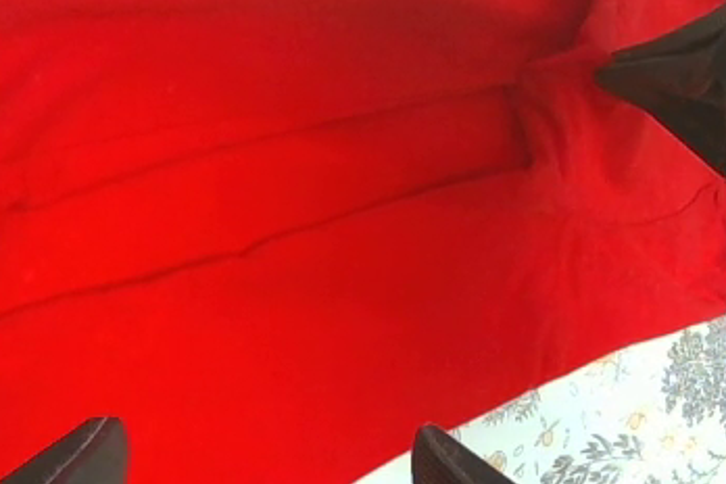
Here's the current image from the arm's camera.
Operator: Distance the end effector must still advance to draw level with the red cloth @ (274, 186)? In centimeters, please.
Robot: 18.4
